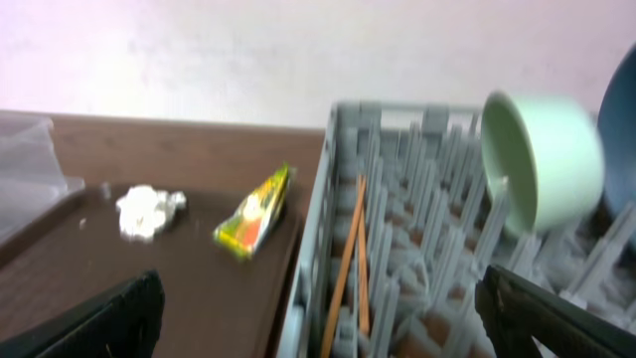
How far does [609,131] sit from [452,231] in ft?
0.64

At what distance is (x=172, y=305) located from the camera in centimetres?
28.2

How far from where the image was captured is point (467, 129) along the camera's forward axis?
1.517ft

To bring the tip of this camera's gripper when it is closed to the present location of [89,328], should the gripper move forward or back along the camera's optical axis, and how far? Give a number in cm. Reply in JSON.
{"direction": "back", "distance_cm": 2.8}

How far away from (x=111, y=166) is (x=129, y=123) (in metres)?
0.18

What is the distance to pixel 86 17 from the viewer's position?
57.1cm

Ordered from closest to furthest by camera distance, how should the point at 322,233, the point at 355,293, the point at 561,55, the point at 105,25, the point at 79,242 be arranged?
1. the point at 322,233
2. the point at 355,293
3. the point at 79,242
4. the point at 561,55
5. the point at 105,25

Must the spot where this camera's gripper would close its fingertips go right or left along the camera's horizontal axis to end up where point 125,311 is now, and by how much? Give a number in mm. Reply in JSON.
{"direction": "left", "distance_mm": 46}

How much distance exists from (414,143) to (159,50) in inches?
18.89

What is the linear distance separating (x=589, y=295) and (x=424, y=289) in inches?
4.97

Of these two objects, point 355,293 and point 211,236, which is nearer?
point 355,293

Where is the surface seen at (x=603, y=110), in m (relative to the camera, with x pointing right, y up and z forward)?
(0.267, 0.062, 0.296)

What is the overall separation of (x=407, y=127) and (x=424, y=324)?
0.31m

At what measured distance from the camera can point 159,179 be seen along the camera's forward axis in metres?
0.46

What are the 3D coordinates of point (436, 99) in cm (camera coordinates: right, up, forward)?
(21.1, 13.5, 55.7)

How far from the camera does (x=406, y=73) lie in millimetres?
543

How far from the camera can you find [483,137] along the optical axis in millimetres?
296

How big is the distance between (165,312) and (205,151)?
310 mm

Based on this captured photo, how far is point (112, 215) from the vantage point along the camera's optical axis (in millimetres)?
390

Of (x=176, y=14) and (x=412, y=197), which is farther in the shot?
(x=176, y=14)

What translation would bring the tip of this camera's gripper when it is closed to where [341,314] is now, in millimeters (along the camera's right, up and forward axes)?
(21, -76, 165)

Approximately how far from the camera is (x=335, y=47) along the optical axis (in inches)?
21.16

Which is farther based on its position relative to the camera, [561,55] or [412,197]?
[561,55]

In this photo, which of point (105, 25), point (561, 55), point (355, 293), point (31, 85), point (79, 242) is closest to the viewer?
point (355, 293)

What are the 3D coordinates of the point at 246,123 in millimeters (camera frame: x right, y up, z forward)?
(-134, 106, 633)

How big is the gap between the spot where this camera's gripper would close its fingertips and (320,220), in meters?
0.15

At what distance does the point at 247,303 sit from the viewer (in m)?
0.28
